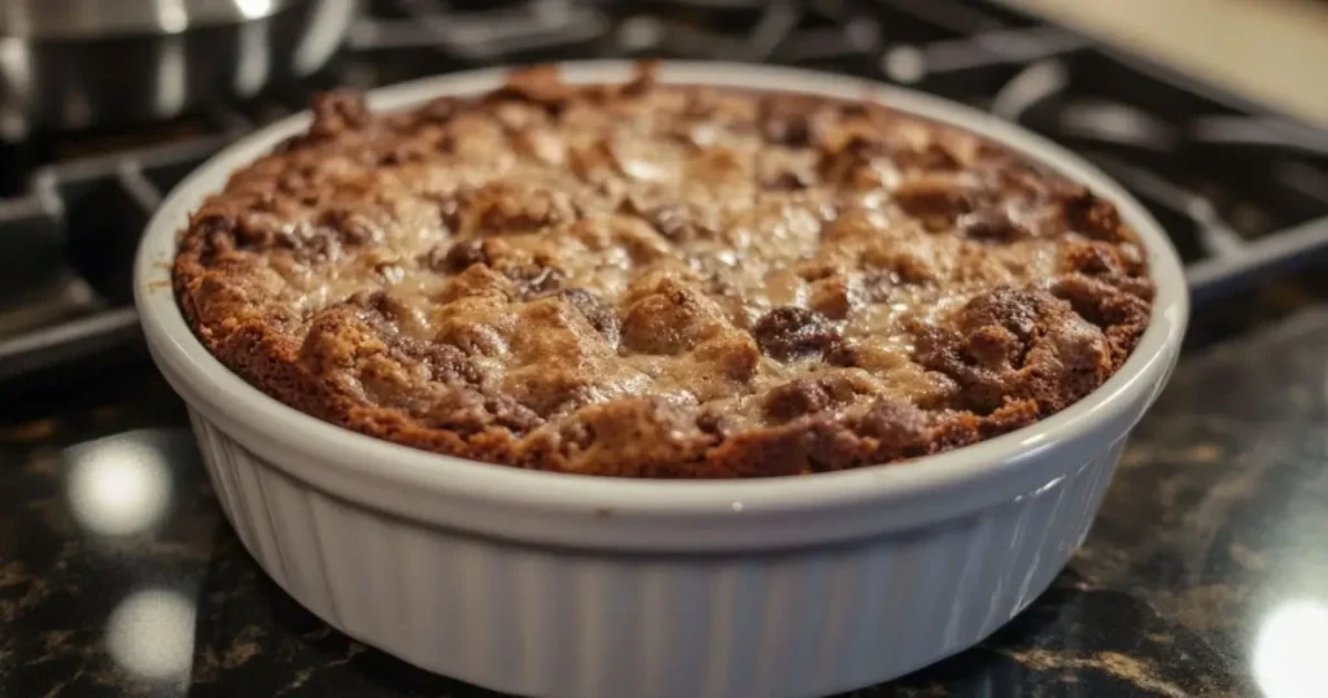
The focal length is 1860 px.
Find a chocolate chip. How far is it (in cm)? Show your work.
Location: (794, 334)
Endpoints: (752, 331), (839, 336)
Size in pixels = sqrt((839 - 752)^2 + (336 - 331)^2) = 87 px
Actual size: about 1.8 cm
Depth = focal length * actual size / size in pixels = 1860 * 1.8 / 87 = 38.5 cm
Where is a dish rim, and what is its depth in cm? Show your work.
Location: (660, 498)
Endpoints: (158, 363), (1170, 363)
Size in pixels = 1170 - 158 = 1012 px
Actual size: about 18.9 cm
Depth = focal length * actual size / size in pixels = 1860 * 18.9 / 1012 = 34.7 cm
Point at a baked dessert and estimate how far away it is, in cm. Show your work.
Location: (659, 279)
Endpoints: (174, 266), (1150, 292)
Size in pixels = sqrt((1150 - 174)^2 + (292 - 266)^2) = 976 px
Actual size: about 21.1 cm
Depth = focal length * actual size / size in pixels = 1860 * 21.1 / 976 = 40.2 cm
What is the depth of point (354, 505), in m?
0.345
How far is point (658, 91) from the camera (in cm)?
50.6
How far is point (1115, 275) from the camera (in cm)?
40.8
